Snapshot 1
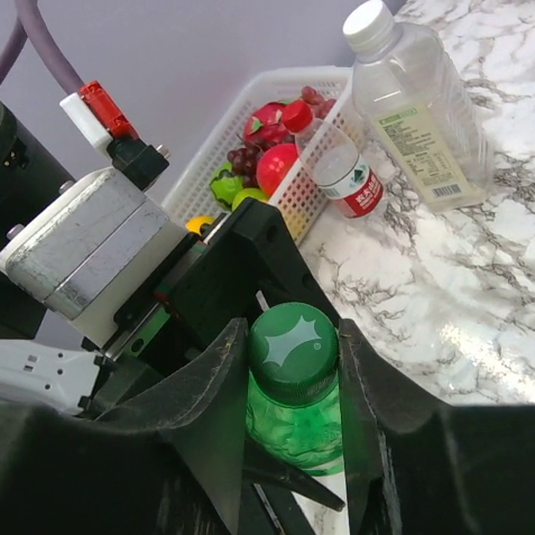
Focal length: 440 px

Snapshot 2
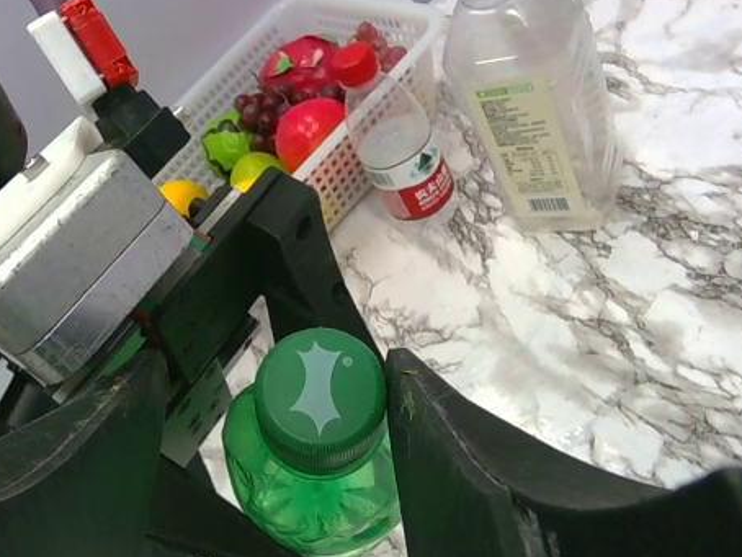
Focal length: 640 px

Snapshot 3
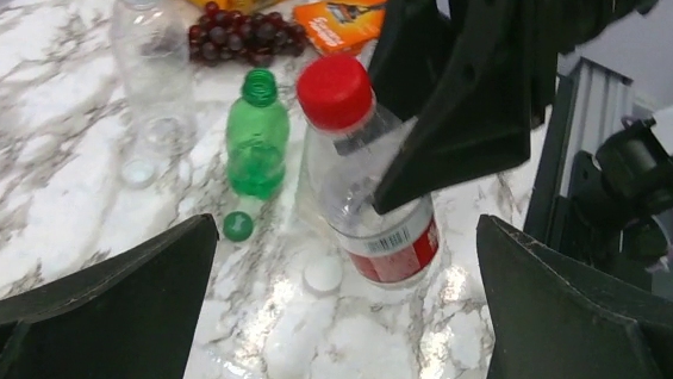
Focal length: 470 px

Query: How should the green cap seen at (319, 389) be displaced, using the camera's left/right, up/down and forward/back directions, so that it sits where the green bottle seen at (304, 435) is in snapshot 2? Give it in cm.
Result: Left by 0.3 centimeters, down by 0.9 centimeters, back by 0.3 centimeters
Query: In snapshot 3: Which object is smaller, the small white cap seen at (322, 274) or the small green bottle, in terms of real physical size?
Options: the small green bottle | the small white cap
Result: the small white cap
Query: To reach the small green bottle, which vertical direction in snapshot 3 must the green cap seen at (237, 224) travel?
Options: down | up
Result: up
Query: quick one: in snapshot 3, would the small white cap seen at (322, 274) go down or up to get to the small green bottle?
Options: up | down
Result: up
